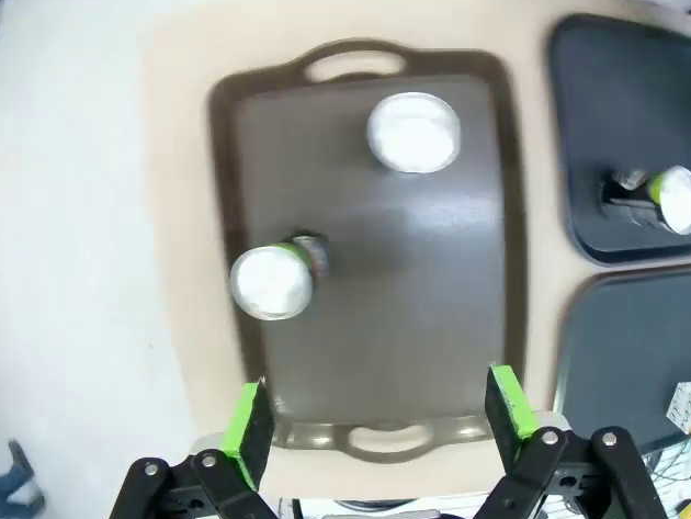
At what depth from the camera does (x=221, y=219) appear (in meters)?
0.361

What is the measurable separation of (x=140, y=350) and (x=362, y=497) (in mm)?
331

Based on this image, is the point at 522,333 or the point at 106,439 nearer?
the point at 522,333

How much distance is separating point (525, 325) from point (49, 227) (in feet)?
1.873

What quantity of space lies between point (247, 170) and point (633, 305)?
0.443 m

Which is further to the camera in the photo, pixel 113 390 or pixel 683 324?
pixel 113 390

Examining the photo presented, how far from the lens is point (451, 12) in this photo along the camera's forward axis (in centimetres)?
32.6

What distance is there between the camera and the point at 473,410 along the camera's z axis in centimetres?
40.2

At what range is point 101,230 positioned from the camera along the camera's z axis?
1.307 ft

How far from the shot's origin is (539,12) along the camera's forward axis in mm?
316

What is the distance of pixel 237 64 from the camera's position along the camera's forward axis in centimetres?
35.1

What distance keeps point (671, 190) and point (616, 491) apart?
0.277m

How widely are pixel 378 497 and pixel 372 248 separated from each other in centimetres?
31.9

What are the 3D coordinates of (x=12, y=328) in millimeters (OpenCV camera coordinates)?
(-513, 98, 449)

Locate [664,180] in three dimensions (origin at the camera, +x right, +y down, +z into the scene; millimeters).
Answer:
(246, -65, 233)

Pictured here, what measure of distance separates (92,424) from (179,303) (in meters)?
0.277

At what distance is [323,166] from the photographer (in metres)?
0.364

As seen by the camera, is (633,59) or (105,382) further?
(105,382)

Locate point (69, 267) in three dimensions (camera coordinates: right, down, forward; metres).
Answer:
(-0.345, 0.005, 0.413)

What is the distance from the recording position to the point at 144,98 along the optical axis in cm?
36.4

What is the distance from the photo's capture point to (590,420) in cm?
39.6
